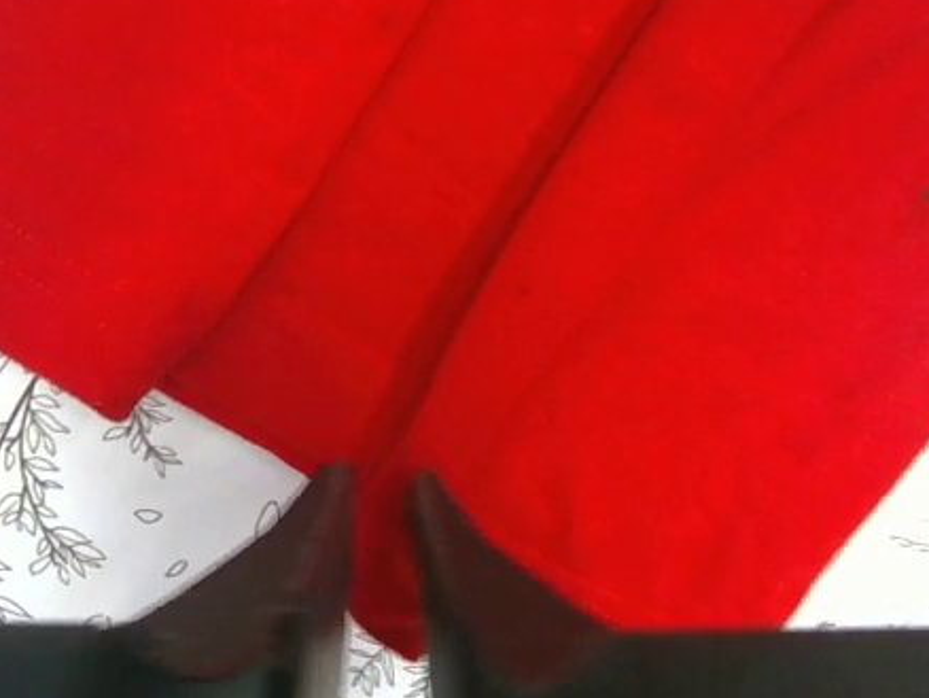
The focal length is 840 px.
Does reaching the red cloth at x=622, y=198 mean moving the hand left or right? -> right
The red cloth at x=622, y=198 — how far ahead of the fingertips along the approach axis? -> 34 mm
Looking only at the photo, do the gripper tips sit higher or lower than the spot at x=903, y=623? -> higher
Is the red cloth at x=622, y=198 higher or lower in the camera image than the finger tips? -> higher
